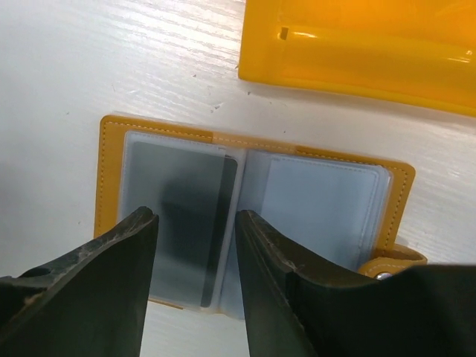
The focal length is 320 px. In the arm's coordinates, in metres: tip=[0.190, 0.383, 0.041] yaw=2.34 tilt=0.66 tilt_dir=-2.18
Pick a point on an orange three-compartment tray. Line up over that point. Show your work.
Orange three-compartment tray: pixel (419, 52)
Where the gripper would land: (202, 200)
Offset right in the image ≈ 0.079 m
Offset up in the image ≈ 0.070 m
Image right, in the arm's axes = (cos(yaw), sin(yaw)) = (cos(2.34), sin(2.34)) = (-0.696, 0.718)
Image up, in the arm's axes = (-sin(yaw), cos(yaw)) = (-0.718, -0.696)
Move = offset right × image right + offset up × image up = 0.079 × (-0.696, 0.718) + 0.070 × (-0.718, -0.696) = (-0.105, 0.008) m
Target = tip + move = (0.190, 0.383) + (-0.105, 0.008) = (0.085, 0.391) m
Distance to move = √((-0.105)² + 0.008²) = 0.105 m
Already lined up (within 0.02 m)? 0.105 ≥ 0.02, so no
